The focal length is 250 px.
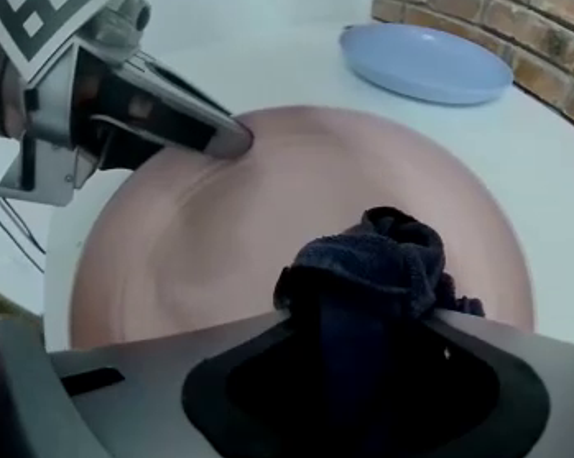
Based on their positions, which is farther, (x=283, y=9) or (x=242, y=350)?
(x=283, y=9)

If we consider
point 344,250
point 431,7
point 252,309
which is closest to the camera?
point 344,250

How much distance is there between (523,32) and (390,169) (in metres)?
0.34

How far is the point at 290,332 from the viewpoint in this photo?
3.29 inches

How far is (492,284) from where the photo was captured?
0.363 feet

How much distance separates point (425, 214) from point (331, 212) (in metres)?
0.06

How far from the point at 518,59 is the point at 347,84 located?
28.0cm

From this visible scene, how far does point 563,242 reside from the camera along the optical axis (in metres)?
0.12

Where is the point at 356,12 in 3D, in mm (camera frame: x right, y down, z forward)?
(128, -500, 431)

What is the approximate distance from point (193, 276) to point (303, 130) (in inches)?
5.03

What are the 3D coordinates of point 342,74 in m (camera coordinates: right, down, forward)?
(0.063, -0.200, 0.280)

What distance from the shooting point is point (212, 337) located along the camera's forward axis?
7.9 centimetres

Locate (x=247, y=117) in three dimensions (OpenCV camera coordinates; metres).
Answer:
(-0.034, -0.084, 0.185)

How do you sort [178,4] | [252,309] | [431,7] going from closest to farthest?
1. [252,309]
2. [431,7]
3. [178,4]

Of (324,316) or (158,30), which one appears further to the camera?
(158,30)

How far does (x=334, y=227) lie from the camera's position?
0.516ft

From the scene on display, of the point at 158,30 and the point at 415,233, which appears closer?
the point at 415,233

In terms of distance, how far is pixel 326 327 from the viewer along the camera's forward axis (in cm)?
8.7

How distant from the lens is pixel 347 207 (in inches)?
6.43

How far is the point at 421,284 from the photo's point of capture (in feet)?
0.28

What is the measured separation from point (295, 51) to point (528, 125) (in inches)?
14.14

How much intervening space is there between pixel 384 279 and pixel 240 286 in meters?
0.09

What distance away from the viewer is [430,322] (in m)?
0.07
